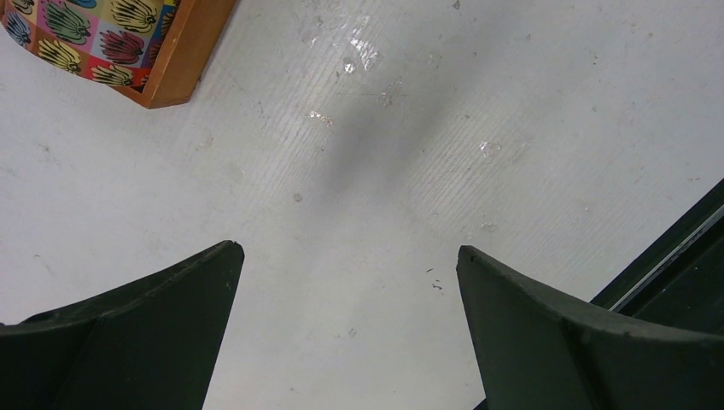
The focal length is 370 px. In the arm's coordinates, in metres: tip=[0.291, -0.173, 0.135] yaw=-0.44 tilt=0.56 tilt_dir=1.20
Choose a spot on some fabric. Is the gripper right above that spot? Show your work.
Fabric: at (96, 38)
Spot straight below the gripper: (362, 176)
Gap right in the picture ≈ -0.124 m
Gap up in the picture ≈ 0.085 m
Picture right, in the arm's axes = (cos(yaw), sin(yaw)) = (cos(-0.44), sin(-0.44)) = (0.905, -0.426)
Picture up, in the arm's axes = (-sin(yaw), cos(yaw)) = (0.426, 0.905)
Move = gap right * picture right + gap up * picture up = -0.124 * (0.905, -0.426) + 0.085 * (0.426, 0.905) = (-0.076, 0.130) m
Goal = tip + move = (0.291, -0.173) + (-0.076, 0.130) = (0.215, -0.043) m
Distance to move = sqrt((-0.076)^2 + 0.130^2) = 0.151 m
Lined up (within 0.02 m)? 0.151 >= 0.02, so no
